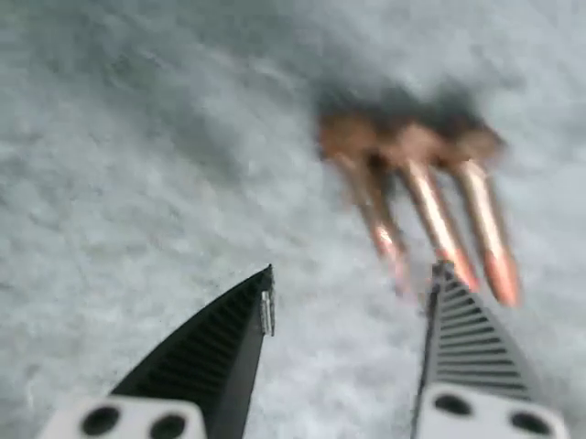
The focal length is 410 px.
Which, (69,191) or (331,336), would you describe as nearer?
(69,191)

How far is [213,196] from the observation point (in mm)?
142

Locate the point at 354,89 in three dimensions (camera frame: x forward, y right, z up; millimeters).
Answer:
(126, 19, 39)

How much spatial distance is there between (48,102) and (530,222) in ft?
0.534

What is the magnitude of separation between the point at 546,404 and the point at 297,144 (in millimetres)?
94

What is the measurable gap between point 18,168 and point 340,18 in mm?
115

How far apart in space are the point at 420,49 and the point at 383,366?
4.76 inches

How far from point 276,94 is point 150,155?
4.6 centimetres

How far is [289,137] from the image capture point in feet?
0.434

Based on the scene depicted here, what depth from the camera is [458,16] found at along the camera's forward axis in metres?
0.116

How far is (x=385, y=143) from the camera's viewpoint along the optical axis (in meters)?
0.127

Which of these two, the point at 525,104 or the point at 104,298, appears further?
the point at 104,298

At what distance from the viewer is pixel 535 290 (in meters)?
0.153

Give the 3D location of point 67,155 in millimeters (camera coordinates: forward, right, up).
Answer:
(137, -74, 21)

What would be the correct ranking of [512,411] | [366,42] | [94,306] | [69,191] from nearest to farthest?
1. [512,411]
2. [366,42]
3. [69,191]
4. [94,306]

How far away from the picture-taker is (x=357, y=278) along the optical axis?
0.504 feet

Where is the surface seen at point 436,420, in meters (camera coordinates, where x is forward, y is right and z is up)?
(0.066, 0.023, -0.032)

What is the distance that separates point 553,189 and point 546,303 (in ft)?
0.152

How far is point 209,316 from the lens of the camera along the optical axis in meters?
0.108

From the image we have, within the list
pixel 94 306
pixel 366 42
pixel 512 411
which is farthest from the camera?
pixel 94 306

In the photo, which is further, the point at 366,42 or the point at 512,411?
the point at 366,42

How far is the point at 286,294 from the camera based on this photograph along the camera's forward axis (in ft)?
0.518

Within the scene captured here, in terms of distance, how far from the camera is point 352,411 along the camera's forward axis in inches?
7.16
